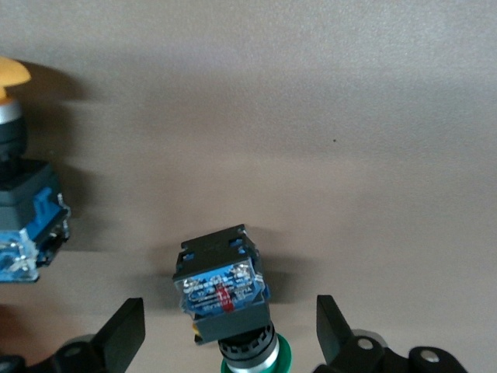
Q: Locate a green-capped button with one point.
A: (226, 291)
